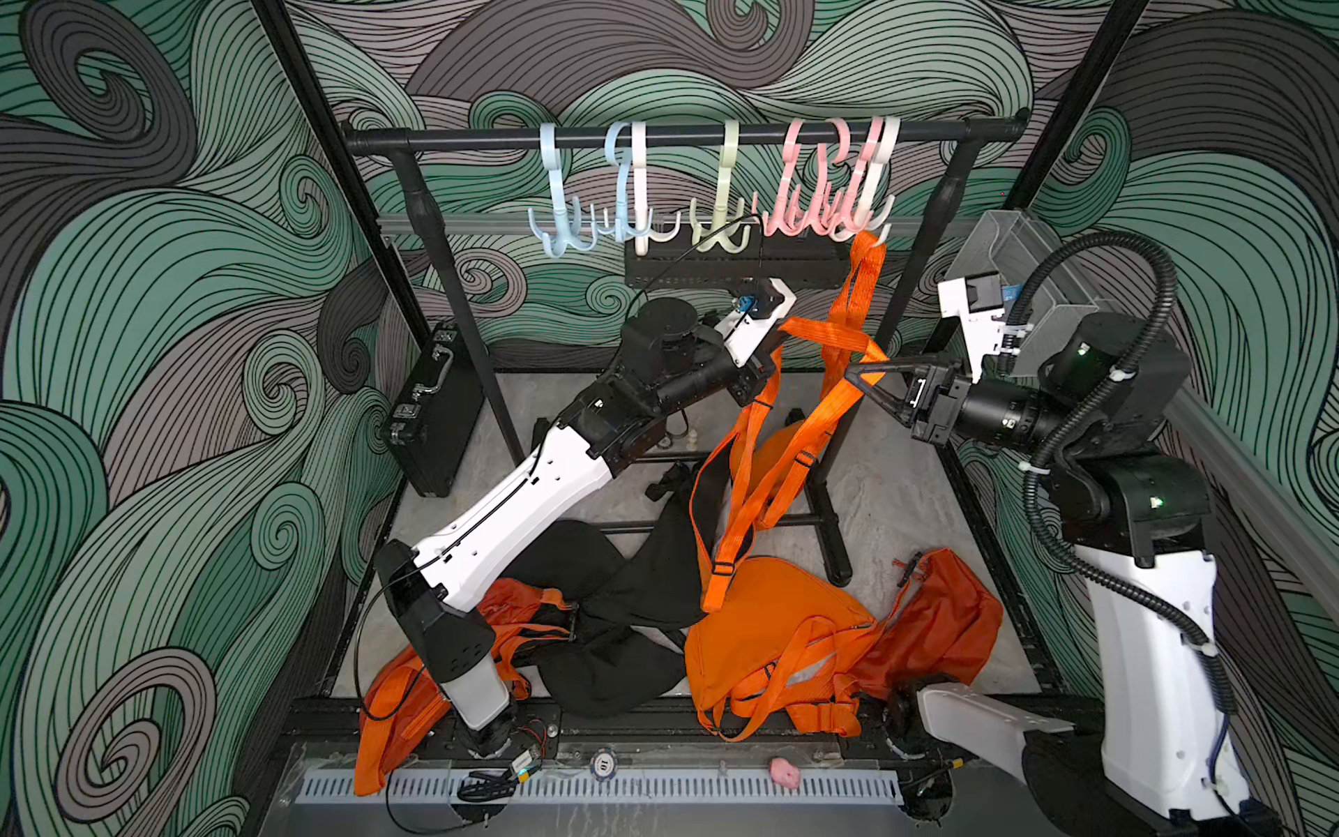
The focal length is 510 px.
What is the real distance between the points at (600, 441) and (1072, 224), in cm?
88.9
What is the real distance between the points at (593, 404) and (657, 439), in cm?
7.4
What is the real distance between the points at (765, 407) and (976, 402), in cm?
28.7
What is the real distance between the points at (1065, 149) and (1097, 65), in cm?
12.1
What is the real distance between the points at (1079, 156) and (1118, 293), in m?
0.248
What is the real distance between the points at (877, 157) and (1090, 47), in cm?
58.5
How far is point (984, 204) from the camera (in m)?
0.966
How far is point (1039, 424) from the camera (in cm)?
41.5
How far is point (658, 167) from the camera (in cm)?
90.0
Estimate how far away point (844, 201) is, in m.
0.560
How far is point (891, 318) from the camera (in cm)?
69.5
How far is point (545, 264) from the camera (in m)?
1.078
